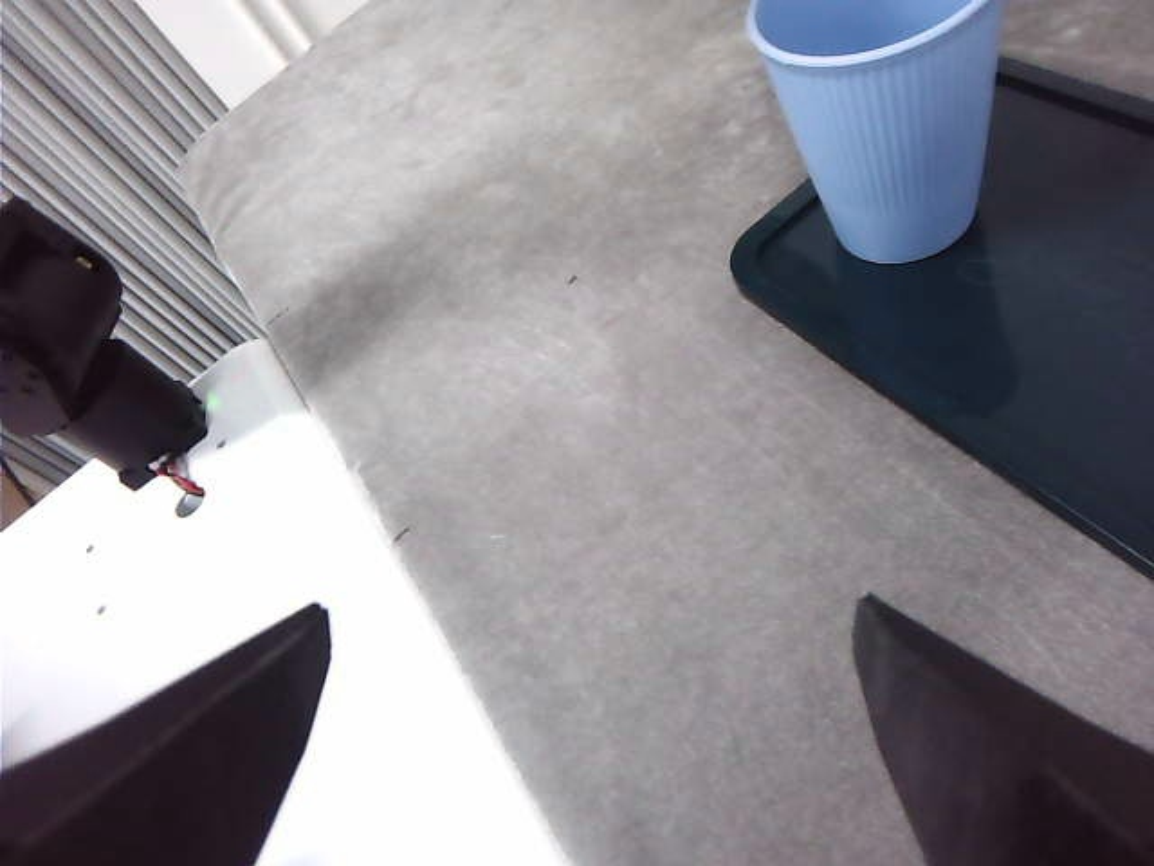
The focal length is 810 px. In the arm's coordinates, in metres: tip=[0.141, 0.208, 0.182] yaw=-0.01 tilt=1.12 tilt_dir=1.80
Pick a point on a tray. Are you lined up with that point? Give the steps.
Tray: at (1010, 345)
Going straight down, the gripper lands at: (831, 861)
Gap right in the picture ≈ 0.096 m
Gap up in the picture ≈ 0.161 m
Picture right, in the arm's axes = (cos(yaw), sin(yaw)) = (cos(-0.01), sin(-0.01)) = (1.000, -0.010)
Picture up, in the arm's axes = (-sin(yaw), cos(yaw)) = (0.010, 1.000)
Move = gap right · picture right + gap up · picture up = 0.096 · (1.000, -0.010) + 0.161 · (0.010, 1.000) = (0.098, 0.160) m
New position = tip + move = (0.141, 0.208) + (0.098, 0.160) = (0.239, 0.368) m
Distance to move = √(0.098² + 0.160²) = 0.188 m
Lined up (within 0.02 m)? 0.188 ≥ 0.02, so no
